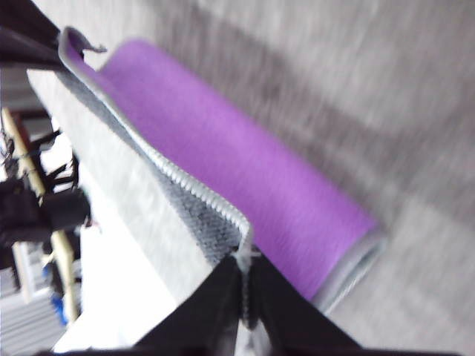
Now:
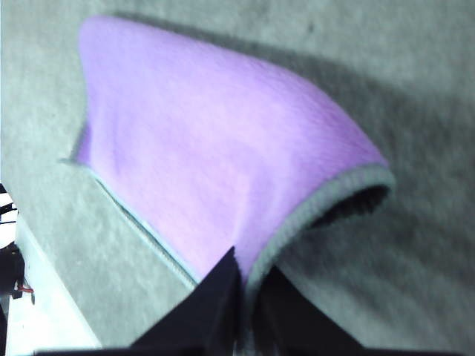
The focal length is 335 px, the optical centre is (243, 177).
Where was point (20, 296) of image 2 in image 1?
[90, 226]
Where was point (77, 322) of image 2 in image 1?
[139, 258]
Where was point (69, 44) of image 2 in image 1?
[113, 37]
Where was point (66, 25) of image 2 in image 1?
[108, 18]
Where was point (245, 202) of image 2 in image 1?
hidden
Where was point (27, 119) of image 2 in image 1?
hidden
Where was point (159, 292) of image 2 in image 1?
[199, 259]
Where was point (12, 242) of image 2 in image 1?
[78, 183]
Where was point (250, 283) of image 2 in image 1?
on the gripper
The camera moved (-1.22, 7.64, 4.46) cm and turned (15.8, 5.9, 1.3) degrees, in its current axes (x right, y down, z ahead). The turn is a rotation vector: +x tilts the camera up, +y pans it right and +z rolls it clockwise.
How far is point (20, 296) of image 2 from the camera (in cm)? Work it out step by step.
In image 1: (90, 226)
Lens distortion: small
Corrected for the turn = (90, 226) rotated by (-15.8, -5.9, -1.3) degrees = (32, 338)
Shift in y = 338 − 296 = 42 px
Pixels from centre = 338 − 177 = 161 px
Depth = (focal length × move down − pixels from centre × move ahead) / shift = (335 × 7.64 − 161 × 4.46) / 42 = (2559.4 − 718.06) / 42 = 1841.34 / 42 = 43.8 cm
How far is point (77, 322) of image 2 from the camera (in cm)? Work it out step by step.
In image 1: (139, 258)
Lens distortion: small
Corrected for the turn = (139, 258) rotated by (-15.8, -5.9, -1.3) degrees = (88, 375)
Shift in y = 375 − 322 = 53 px
Pixels from centre = 375 − 177 = 198 px
Depth = (focal length × move down − pixels from centre × move ahead) / shift = (335 × 7.64 − 198 × 4.46) / 53 = (2559.4 − 883.08) / 53 = 1676.32 / 53 = 31.6 cm
